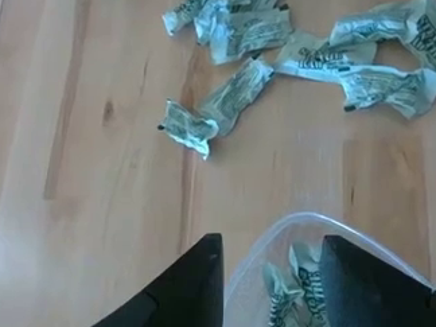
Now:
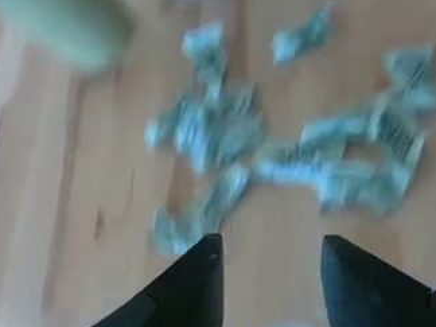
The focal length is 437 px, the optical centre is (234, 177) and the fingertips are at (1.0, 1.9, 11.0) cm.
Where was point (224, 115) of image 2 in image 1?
[250, 5]
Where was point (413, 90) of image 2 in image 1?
out of view
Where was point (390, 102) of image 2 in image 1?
[432, 4]
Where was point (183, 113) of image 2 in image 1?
[205, 1]
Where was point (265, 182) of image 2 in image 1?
[289, 80]
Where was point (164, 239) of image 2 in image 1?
[177, 132]
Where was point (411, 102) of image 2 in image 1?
out of view
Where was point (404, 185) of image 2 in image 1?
out of view
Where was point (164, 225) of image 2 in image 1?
[177, 118]
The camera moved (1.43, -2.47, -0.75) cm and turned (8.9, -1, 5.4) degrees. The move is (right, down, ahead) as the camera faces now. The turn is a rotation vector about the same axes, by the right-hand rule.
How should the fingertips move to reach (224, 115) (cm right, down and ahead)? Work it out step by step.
Match in image 1: (250, 5)
Lens distortion: small
With the camera's turn undone = (250, 5) rotated by (-8.9, 1, -5.4) degrees = (244, 78)
Disparity in y = 78 − 115 = -37 px
Pixels from centre = 78 − 177 = -99 px
Depth = (focal length × move down − pixels from centre × move ahead) ÷ disparity = (437 × (-2.47) − (-99) × (-0.75)) ÷ (-37) = (-1079.39 − 74.25) ÷ (-37) = -1153.64 ÷ (-37) = 31.2 cm
Right of the camera = (x − centre x) × depth ÷ focal length = (224 − 234) × 31.2 ÷ 437 = -0.7 cm
Down from the camera = (y − centre y) × depth ÷ focal length = (115 − 177) × 31.2 ÷ 437 = -4.4 cm
From the fingertips = (right, down, depth) − fingertips = (-0.7, -4.4, 31.2) − (1.0, 1.9, 11.0) = (-1.7, -6.3, 20.2) cm
Between the fingers? no
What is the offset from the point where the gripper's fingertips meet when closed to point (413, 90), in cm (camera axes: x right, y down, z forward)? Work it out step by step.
Match in image 1: out of view, so can't triangulate
Estimated depth ≈ 26.3 cm
Right of the camera = (x − centre x) × depth ÷ focal length = (413 − 234) × 26.3 ÷ 437 = 10.8 cm
Down from the camera = (y − centre y) × depth ÷ focal length = (90 − 177) × 26.3 ÷ 437 = -5.2 cm
From the fingertips = (right, down, depth) − fingertips = (10.8, -5.2, 26.3) − (1.0, 1.9, 11.0) = (9.8, -7.1, 15.3) cm
Between the fingers? no
